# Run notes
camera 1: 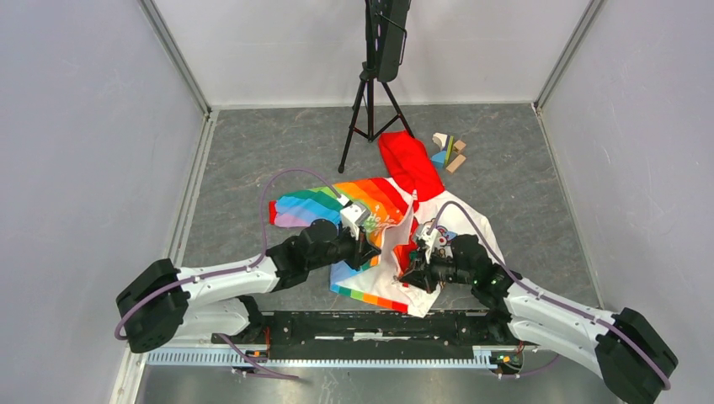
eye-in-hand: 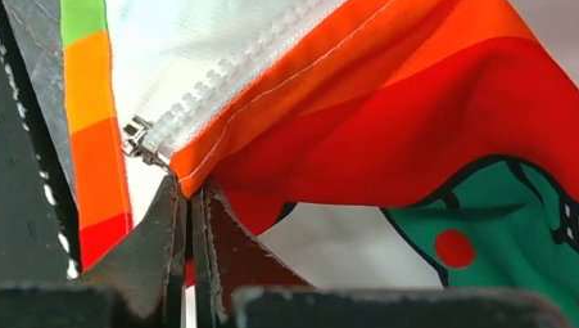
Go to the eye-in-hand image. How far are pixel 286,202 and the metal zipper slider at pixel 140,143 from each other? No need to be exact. 5 centimeters
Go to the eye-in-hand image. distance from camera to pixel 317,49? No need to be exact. 12 centimeters
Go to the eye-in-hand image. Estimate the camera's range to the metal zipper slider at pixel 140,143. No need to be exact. 13 centimeters
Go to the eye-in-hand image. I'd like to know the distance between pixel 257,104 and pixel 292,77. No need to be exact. 1 centimeter
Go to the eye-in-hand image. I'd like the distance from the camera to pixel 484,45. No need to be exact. 12 centimeters
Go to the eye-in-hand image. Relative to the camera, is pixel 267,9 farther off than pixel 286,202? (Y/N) Y
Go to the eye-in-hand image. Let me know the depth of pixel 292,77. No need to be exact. 12 centimeters
